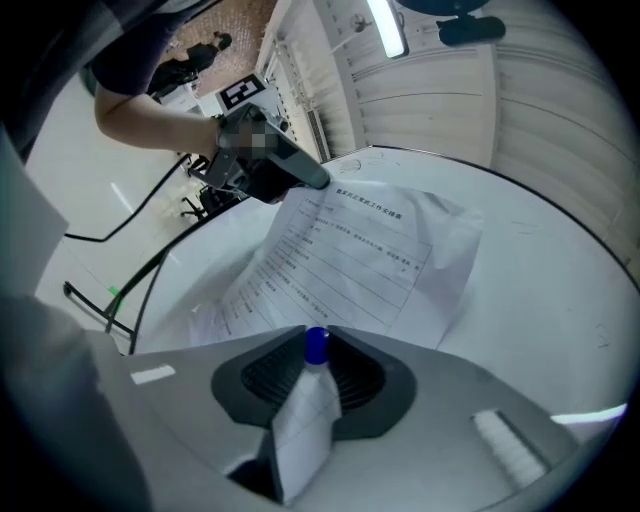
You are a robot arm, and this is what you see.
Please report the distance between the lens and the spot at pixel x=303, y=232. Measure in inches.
7.4in
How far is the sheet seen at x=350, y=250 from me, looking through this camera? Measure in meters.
0.158m
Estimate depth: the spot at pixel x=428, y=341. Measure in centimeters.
9.3cm
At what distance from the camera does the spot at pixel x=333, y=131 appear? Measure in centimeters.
246.7cm
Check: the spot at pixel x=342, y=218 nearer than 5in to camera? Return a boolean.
false
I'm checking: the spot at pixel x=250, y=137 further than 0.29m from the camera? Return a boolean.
false
